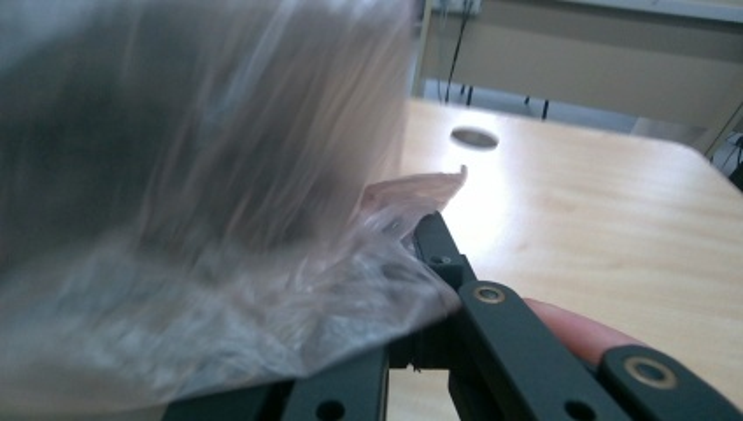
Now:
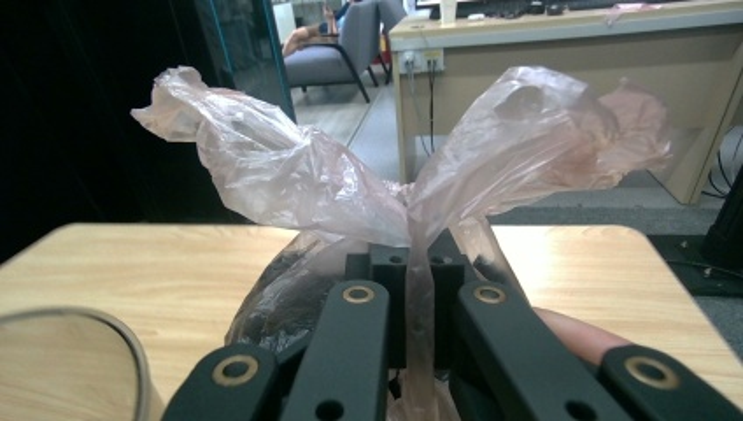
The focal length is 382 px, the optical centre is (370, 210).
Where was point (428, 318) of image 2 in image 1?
moved
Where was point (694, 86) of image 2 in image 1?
[712, 85]
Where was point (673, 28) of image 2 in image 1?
[712, 19]
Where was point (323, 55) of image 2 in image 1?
out of view
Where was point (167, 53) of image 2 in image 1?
out of view
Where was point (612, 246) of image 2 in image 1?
[665, 156]
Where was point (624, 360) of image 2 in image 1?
on the gripper
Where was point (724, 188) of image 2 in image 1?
hidden
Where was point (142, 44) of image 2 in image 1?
out of view
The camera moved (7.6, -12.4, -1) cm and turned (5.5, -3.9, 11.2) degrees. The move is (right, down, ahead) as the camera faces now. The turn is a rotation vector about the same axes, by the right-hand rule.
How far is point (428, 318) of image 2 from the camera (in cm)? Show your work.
In image 1: it moved, so can't triangulate
Depth by eye ≈ 8.0 cm
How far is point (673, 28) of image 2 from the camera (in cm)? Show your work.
In image 1: (712, 19)
Lens distortion: small
Without the rotation = (712, 19) rotated by (-5.5, 3.9, -11.2) degrees = (700, -12)
Disparity in y = -12 - 28 = -40 px
Pixels from centre = -12 - 210 = -222 px
Depth = (focal length · move down - pixels from centre · move ahead) / disparity = (382 · (-12.4) - (-222) · (-1)) / (-40) = (-4736.8 - 222) / (-40) = -4958.8 / (-40) = 124.0 cm
